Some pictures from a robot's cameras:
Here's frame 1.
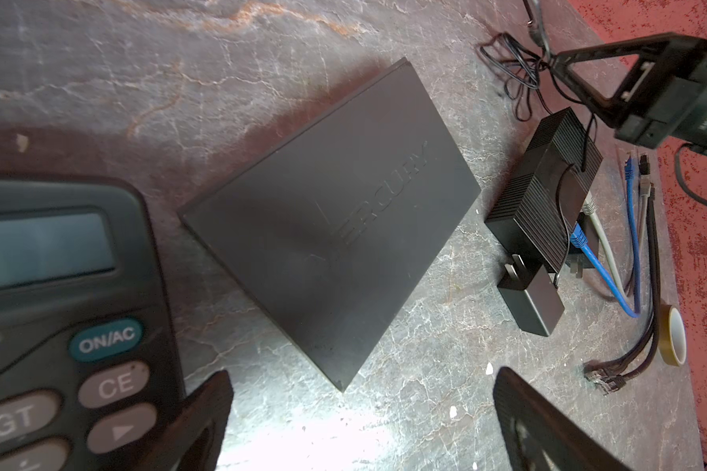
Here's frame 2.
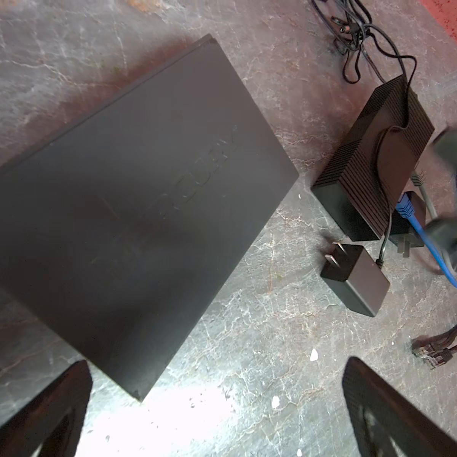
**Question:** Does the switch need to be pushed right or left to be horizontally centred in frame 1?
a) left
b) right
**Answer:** a

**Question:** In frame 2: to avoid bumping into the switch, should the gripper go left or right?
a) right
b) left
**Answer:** a

